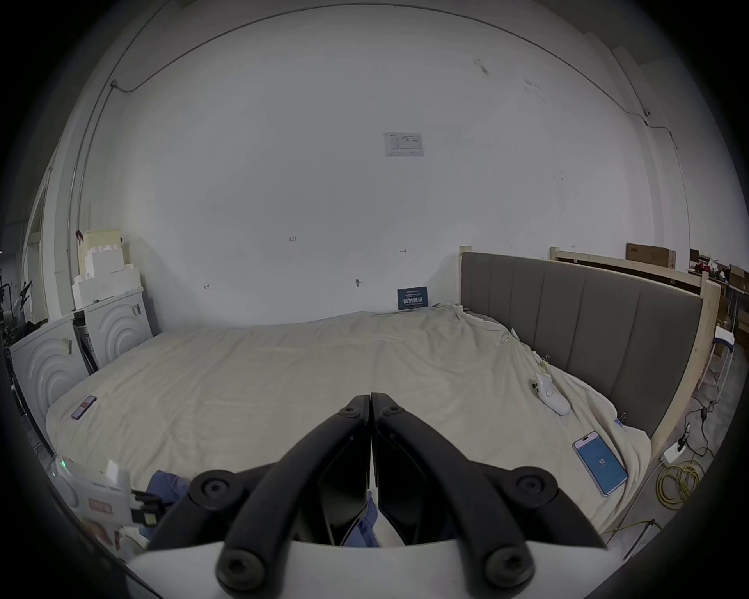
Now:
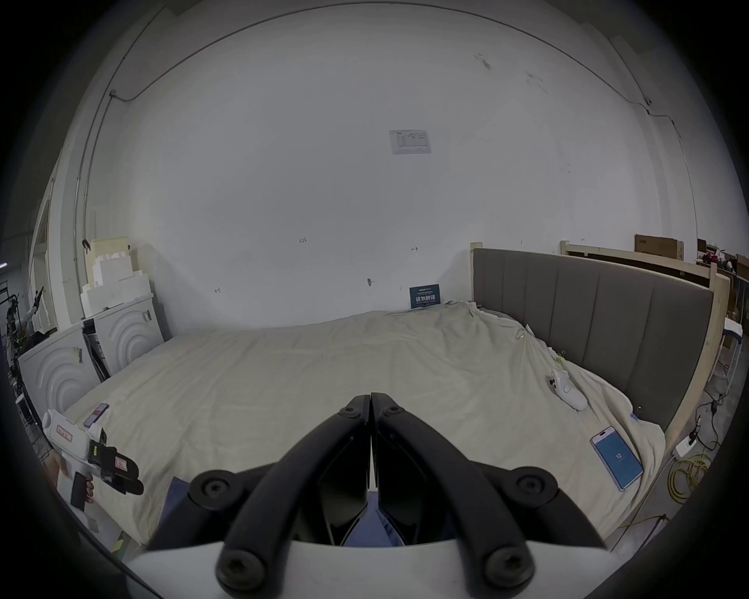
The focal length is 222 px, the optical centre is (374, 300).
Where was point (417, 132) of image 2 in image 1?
[411, 135]
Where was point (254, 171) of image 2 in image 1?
[248, 169]
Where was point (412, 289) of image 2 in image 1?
[400, 291]
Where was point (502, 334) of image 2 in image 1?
[487, 337]
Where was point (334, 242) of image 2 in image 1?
[323, 242]
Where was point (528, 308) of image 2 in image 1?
[513, 312]
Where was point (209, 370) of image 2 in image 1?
[196, 365]
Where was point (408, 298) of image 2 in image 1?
[396, 299]
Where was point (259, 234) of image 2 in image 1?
[250, 231]
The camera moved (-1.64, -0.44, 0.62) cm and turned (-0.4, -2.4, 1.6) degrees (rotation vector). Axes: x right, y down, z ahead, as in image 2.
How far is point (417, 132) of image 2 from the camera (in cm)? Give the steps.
In image 1: (411, 135)
Lens distortion: too large to triangulate
Depth ~ 101.3 cm
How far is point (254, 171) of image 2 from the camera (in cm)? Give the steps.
In image 1: (248, 169)
Lens distortion: too large to triangulate
Depth ~ 102.3 cm
